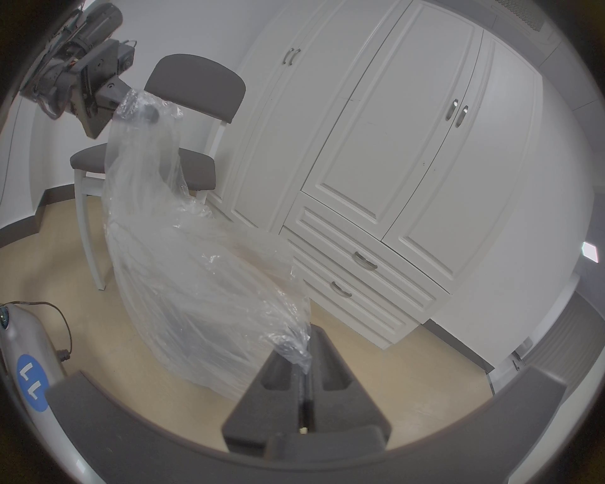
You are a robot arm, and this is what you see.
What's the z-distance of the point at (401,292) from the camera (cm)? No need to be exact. It's roughly 60 centimeters from the lens.
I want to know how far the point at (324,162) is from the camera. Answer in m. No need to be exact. 0.63 meters from the camera.
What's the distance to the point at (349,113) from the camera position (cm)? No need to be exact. About 53 centimeters from the camera.
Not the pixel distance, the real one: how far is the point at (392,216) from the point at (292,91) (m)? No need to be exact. Around 0.72 meters.
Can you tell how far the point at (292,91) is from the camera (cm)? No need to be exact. It's roughly 60 centimeters from the lens.
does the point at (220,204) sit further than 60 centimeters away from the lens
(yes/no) Yes
